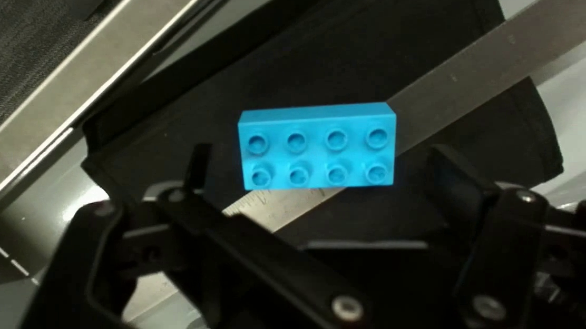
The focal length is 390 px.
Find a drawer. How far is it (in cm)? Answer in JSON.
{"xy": [69, 87], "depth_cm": 18.8}
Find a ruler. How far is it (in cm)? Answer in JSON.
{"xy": [490, 66], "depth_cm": 14.8}
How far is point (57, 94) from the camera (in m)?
0.189
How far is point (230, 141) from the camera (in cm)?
21.1
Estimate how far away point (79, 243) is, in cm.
9.2
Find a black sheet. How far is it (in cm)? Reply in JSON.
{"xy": [333, 55], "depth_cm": 19.6}
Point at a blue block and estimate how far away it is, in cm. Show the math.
Position in the image: (318, 152)
Edge pixels: (240, 151), (394, 143)
Span in the image = sqrt((394 - 240)^2 + (151 - 143)^2) = 154 px
True span: about 6.0 cm
Depth = focal length * true span / span in the image = 390 * 6.0 / 154 = 15.2 cm
